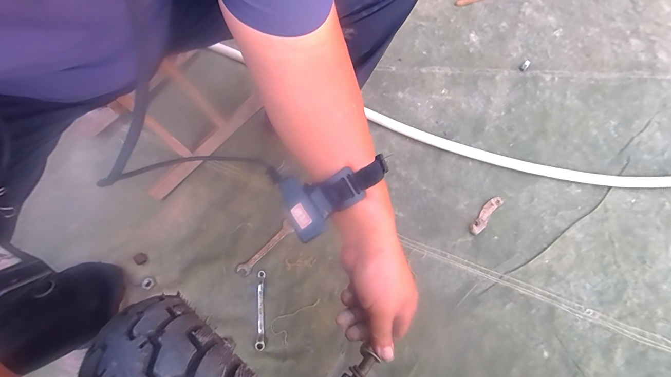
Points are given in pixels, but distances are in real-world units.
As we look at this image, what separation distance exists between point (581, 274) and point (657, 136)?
0.372 m

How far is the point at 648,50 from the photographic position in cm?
73.8

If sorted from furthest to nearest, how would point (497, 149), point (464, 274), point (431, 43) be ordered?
1. point (431, 43)
2. point (497, 149)
3. point (464, 274)

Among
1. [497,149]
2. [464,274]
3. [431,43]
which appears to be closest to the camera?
[464,274]

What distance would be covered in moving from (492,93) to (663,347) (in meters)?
0.572

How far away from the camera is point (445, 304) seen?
22.97 inches

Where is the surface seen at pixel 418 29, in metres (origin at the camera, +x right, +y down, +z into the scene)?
(0.205, -0.393, 0.774)

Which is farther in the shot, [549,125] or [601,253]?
[549,125]

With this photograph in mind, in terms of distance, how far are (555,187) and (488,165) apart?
13.8cm

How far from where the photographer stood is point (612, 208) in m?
0.635

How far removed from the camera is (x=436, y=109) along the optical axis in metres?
0.720

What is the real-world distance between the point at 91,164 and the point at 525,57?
1009 mm

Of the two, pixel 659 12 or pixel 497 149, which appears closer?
pixel 497 149

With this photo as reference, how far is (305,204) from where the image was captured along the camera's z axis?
1.071 feet

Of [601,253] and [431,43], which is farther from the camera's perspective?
[431,43]

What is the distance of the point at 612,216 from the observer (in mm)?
630

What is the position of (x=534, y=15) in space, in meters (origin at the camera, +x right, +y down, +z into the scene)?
(0.493, -0.431, 0.778)

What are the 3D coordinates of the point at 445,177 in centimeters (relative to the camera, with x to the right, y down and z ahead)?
(23.5, -2.4, 66.7)

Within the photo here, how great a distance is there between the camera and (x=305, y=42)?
0.267 m

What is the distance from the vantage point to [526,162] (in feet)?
2.147

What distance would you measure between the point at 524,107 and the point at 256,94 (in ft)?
1.998

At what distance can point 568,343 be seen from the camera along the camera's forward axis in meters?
0.567

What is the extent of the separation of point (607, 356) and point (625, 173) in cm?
35.8
